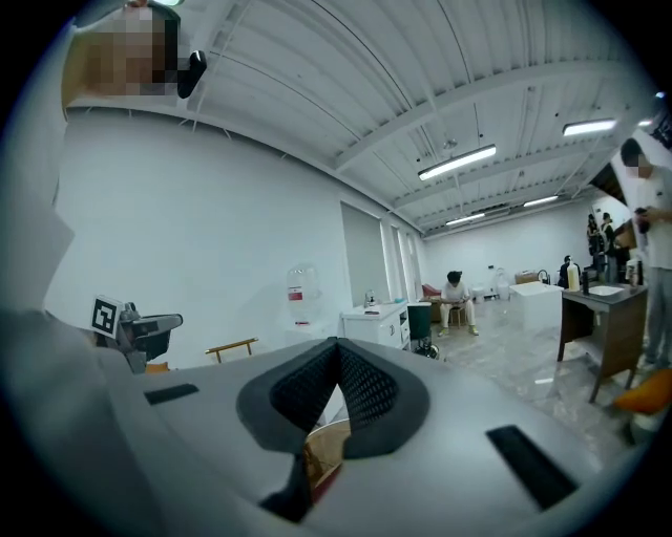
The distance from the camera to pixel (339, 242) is two hundred thirty centimetres.
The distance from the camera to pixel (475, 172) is two hundred forty-seven centimetres.
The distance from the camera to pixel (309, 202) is two hundred two centimetres.
